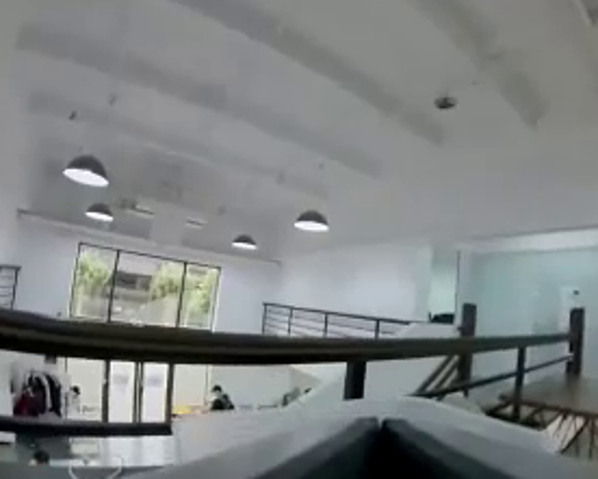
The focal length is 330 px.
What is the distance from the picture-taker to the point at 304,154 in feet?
17.135

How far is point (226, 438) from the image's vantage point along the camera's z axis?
0.301m

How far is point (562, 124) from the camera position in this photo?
3109 mm

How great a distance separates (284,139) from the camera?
4749 mm

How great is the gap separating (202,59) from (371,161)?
293.7 centimetres

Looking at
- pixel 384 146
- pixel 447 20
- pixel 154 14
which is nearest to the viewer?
pixel 447 20

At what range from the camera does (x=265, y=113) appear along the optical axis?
14.566 ft

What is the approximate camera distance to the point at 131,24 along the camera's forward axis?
3.123 m

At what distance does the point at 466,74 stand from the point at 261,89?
2.471m

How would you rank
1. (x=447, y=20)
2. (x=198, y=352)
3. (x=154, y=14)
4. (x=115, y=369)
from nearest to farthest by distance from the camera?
(x=198, y=352) → (x=447, y=20) → (x=154, y=14) → (x=115, y=369)

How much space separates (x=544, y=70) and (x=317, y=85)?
258.1 cm

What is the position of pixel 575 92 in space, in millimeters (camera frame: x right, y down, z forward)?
(2976, -1731, 2649)

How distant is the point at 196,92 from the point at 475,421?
464.0 centimetres

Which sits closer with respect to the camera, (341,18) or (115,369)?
(341,18)

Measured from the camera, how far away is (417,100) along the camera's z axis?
3.676 meters

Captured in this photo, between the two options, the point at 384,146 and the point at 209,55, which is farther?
the point at 384,146

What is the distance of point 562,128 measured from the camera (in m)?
3.104

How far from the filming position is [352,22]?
283.7cm

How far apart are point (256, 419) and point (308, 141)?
478.0 cm

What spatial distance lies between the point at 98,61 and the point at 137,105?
0.837 metres

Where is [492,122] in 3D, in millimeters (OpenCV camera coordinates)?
(2450, -1575, 3624)

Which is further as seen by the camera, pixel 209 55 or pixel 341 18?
pixel 209 55

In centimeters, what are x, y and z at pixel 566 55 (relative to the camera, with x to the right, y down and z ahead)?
(251.2, -189.5, 228.6)
